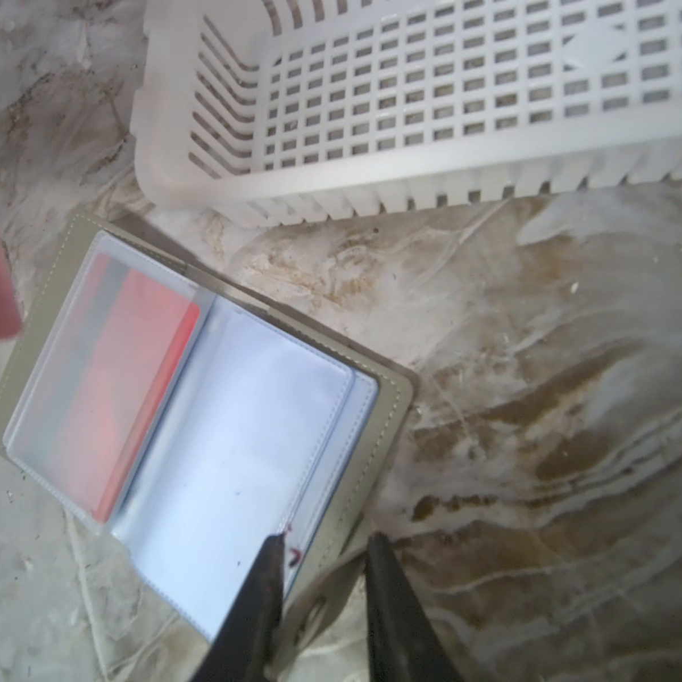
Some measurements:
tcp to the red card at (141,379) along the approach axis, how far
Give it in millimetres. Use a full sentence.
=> The approach depth from the fingertips to the red card at (141,379) is about 64 mm.
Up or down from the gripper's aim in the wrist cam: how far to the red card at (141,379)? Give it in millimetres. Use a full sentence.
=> The up/down move of the end effector in its own frame that lines it up with the red card at (141,379) is 8 mm up.
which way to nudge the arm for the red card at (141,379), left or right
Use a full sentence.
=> To bring the tool in line with the red card at (141,379), nudge it left.
